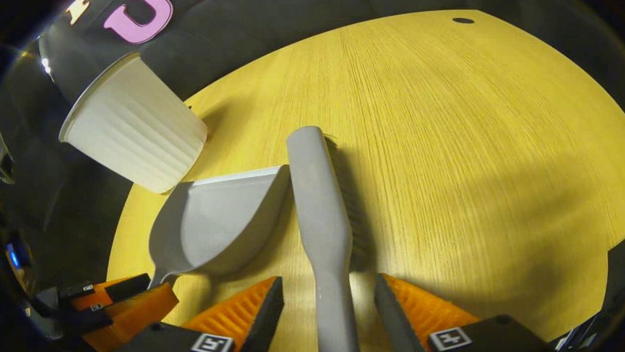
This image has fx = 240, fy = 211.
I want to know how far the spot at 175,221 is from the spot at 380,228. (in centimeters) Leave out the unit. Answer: 25.2
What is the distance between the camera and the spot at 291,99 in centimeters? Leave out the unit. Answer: 32.4
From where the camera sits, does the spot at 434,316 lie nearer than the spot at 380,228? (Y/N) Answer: Y.
